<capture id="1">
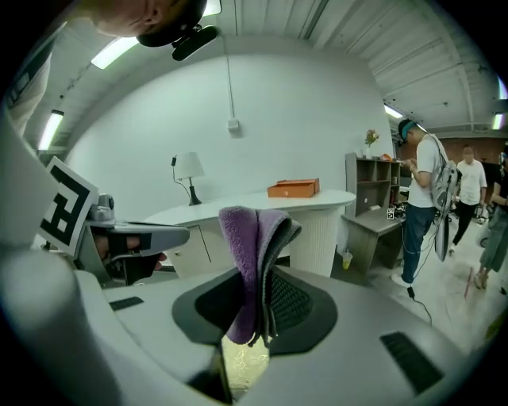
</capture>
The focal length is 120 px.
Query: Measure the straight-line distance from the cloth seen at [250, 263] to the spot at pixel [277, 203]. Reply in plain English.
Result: Roughly 0.463 m in a straight line.
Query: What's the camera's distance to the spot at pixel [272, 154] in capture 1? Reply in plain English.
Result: It's roughly 0.929 m from the lens.
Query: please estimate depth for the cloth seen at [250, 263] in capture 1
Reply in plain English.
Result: It's roughly 0.087 m from the lens.
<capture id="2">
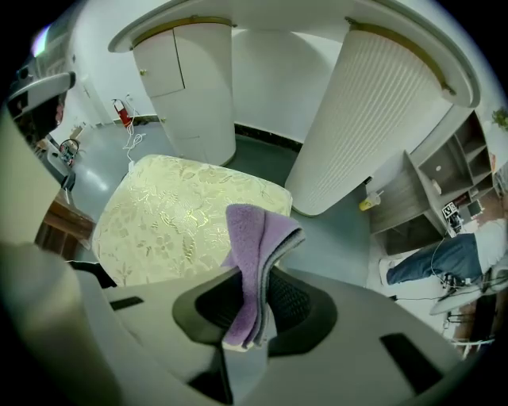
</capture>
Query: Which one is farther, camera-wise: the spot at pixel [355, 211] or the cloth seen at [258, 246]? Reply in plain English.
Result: I'd go with the spot at pixel [355, 211].
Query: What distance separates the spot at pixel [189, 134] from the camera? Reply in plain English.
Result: Estimated at 0.469 m.
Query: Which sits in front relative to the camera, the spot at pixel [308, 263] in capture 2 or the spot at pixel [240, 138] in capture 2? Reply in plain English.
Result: The spot at pixel [308, 263] in capture 2 is closer to the camera.
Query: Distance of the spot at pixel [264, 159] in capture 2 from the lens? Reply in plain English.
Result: Estimated at 0.810 m.
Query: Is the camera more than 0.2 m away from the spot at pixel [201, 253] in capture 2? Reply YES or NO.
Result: NO
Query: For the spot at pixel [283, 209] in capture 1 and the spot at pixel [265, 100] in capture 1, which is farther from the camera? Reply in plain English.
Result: The spot at pixel [265, 100] in capture 1 lies farther out.
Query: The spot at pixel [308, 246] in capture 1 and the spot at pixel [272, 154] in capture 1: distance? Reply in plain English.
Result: approx 0.742 m
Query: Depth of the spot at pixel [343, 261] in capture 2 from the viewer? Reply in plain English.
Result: Roughly 0.537 m.
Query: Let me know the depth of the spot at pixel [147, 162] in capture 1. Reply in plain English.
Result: Maybe 0.872 m.
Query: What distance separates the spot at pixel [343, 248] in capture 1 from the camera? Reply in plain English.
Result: Somewhere near 1.115 m.
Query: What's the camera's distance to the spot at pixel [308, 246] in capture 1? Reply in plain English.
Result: 0.570 m.
